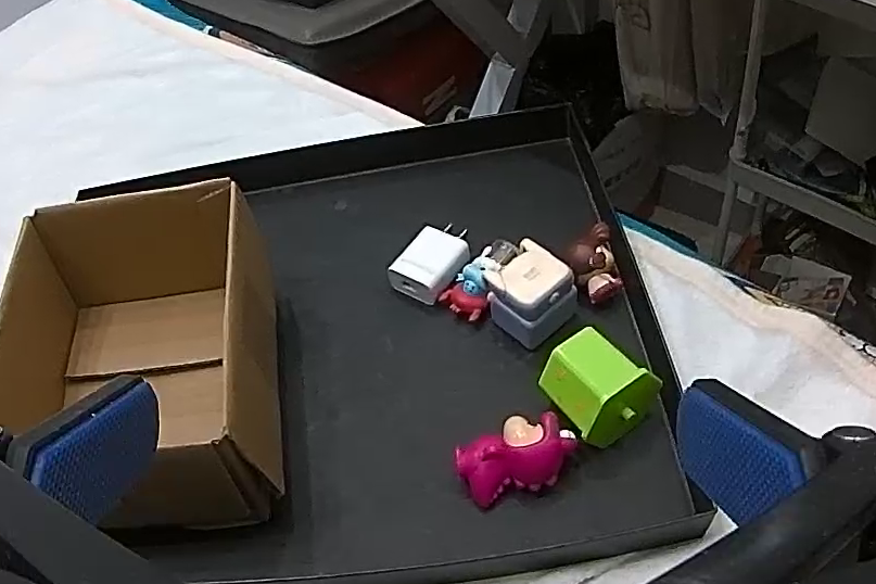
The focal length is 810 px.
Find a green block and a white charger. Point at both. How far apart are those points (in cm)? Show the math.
Green block: at (599, 386), depth ≈ 40.4 cm
White charger: at (422, 267), depth ≈ 51.9 cm
Gap across the image ≈ 10.5 cm
Depth gap = 51.9 - 40.4 = 11.5 cm
Straight-line distance = sqrt(gap across the image^2 + depth gap^2) = sqrt(10.5^2 + 11.5^2) = 15.6 cm
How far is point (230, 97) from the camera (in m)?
0.733
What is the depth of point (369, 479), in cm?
43.0
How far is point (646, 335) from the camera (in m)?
0.465
